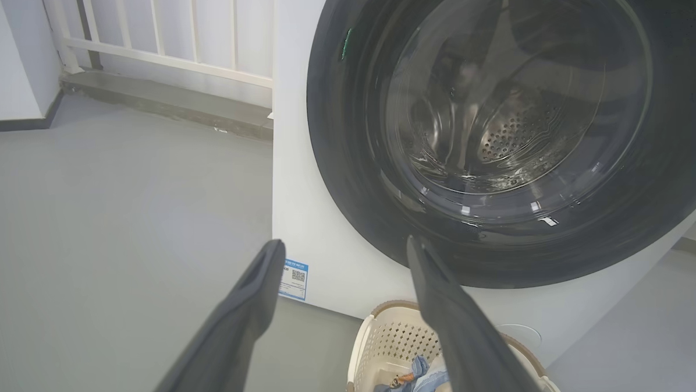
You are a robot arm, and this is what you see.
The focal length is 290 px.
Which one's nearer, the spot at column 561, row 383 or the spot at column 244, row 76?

the spot at column 561, row 383

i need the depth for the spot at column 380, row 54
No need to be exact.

34 cm

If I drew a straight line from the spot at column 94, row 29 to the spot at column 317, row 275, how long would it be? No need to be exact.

181 cm

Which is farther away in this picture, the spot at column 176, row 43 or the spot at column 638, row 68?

the spot at column 176, row 43

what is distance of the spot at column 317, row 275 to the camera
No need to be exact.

55 cm

